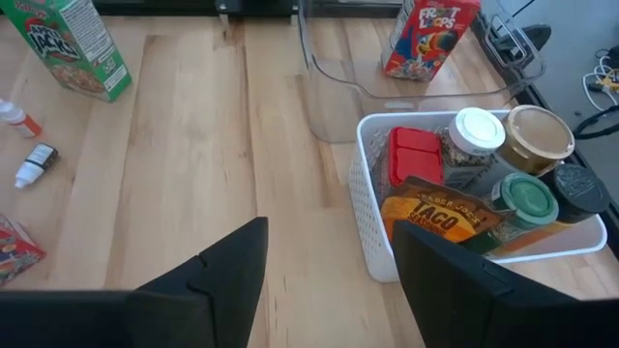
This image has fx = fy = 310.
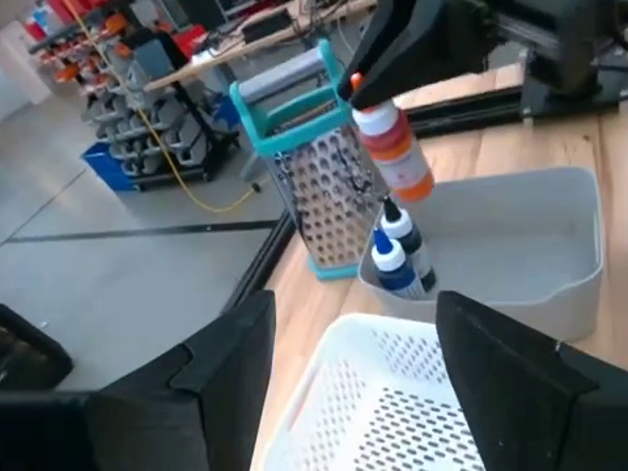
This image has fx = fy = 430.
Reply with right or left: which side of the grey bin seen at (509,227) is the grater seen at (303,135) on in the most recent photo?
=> left
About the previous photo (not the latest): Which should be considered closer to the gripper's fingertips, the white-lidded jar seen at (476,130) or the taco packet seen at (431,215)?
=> taco packet
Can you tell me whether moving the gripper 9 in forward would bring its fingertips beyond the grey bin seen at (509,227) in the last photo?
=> No
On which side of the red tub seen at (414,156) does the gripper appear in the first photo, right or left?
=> left
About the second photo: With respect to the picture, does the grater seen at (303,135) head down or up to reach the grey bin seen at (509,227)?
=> down
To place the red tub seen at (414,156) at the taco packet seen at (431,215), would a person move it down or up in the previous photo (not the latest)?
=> down
